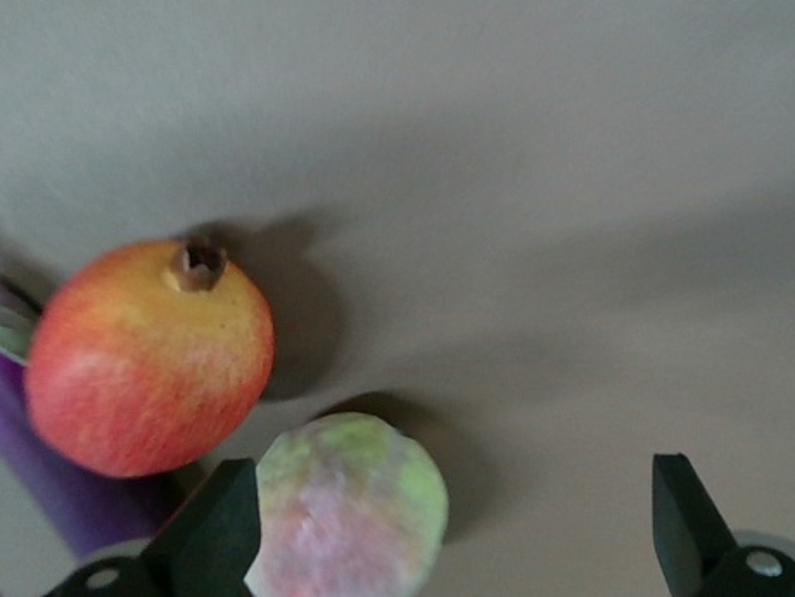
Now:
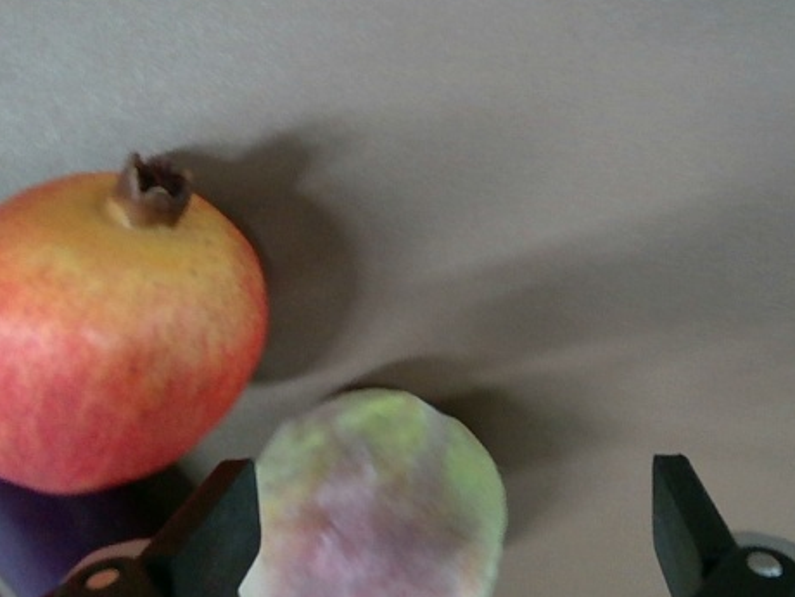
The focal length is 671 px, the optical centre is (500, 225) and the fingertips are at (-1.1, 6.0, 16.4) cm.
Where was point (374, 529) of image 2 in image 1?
[340, 521]
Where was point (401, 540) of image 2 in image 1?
[359, 530]
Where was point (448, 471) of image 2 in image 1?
[401, 481]
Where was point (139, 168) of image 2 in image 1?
[189, 252]
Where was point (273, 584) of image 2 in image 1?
[264, 554]
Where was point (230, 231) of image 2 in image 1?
[251, 291]
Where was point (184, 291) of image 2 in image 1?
[215, 340]
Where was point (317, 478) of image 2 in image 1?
[301, 479]
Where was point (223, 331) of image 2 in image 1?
[241, 369]
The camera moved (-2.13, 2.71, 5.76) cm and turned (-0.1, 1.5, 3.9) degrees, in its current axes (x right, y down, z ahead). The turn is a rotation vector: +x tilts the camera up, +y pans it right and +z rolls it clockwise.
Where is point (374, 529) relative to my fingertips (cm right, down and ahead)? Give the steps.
Match in image 1: (340, 521)
Lens distortion: small
Without the rotation = (340, 521) rotated by (0.1, -1.5, -3.9) degrees = (342, 532)
Shift in x = 342 − 374 = -32 px
Pixels from centre = 342 − 500 = -158 px
Depth = (focal length × move right − pixels from centre × move ahead) ÷ shift = (671 × (-2.13) − (-158) × 5.76) ÷ (-32) = (-1429.23 − (-910.08)) ÷ (-32) = -519.15 ÷ (-32) = 16.2 cm
Right of the camera = (x − centre x) × depth ÷ focal length = (374 − 500) × 16.2 ÷ 671 = -3.0 cm
Down from the camera = (y − centre y) × depth ÷ focal length = (529 − 225) × 16.2 ÷ 671 = 7.3 cm
From the fingertips = (right, down, depth) − fingertips = (-3.0, 7.3, 16.2) − (-1.1, 6.0, 16.4) = (-1.9, 1.3, -0.2) cm
Would the fingertips close on that exact spot? maybe
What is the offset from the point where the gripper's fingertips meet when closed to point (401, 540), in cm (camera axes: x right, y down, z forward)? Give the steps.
Match in image 1: (359, 530)
Lens distortion: small
Without the rotation = (359, 530) rotated by (0.1, -1.5, -3.9) degrees = (362, 540)
Shift in x = 362 − 401 = -39 px
Pixels from centre = 362 − 500 = -138 px
Depth = (focal length × move right − pixels from centre × move ahead) ÷ shift = (671 × (-2.13) − (-138) × 5.76) ÷ (-39) = (-1429.23 − (-794.88)) ÷ (-39) = -634.35 ÷ (-39) = 16.3 cm
Right of the camera = (x − centre x) × depth ÷ focal length = (401 − 500) × 16.3 ÷ 671 = -2.4 cm
Down from the camera = (y − centre y) × depth ÷ focal length = (540 − 225) × 16.3 ÷ 671 = 7.7 cm
From the fingertips = (right, down, depth) − fingertips = (-2.4, 7.7, 16.3) − (-1.1, 6.0, 16.4) = (-1.3, 1.7, -0.1) cm
Would the fingertips close on that exact spot? maybe
